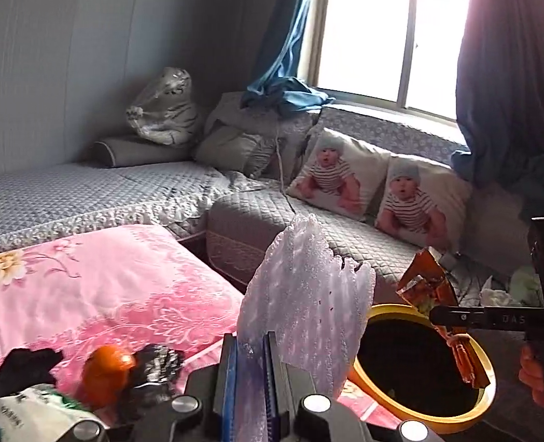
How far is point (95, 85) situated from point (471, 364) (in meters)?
2.093

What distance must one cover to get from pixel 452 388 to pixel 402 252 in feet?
2.224

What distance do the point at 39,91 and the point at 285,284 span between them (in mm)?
1935

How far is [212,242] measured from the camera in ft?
4.238

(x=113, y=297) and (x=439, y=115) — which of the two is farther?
(x=439, y=115)

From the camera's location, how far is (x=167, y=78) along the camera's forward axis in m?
1.678

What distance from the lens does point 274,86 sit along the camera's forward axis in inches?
72.01

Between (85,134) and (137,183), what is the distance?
71.2 centimetres

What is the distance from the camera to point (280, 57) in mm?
1817

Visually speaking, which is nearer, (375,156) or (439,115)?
(375,156)

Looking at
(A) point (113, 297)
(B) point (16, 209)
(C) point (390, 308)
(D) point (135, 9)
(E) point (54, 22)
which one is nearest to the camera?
(A) point (113, 297)

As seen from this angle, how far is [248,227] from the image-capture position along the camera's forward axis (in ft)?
3.853

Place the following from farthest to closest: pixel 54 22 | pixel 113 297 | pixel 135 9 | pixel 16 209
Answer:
1. pixel 135 9
2. pixel 54 22
3. pixel 16 209
4. pixel 113 297

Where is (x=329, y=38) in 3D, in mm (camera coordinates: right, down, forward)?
(430, -1341, 2038)

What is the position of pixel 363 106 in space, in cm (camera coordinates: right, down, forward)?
(55.8, -70.2, 180.0)

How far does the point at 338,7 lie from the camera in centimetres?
191.9

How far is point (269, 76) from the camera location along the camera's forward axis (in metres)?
1.823

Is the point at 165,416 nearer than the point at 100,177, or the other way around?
the point at 165,416

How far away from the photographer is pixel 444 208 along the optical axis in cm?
115.3

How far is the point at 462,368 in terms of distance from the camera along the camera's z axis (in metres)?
0.233

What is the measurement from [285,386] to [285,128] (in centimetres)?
180.5

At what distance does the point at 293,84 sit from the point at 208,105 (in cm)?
66.5

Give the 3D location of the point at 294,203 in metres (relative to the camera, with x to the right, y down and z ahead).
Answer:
(0.098, -0.079, 1.400)
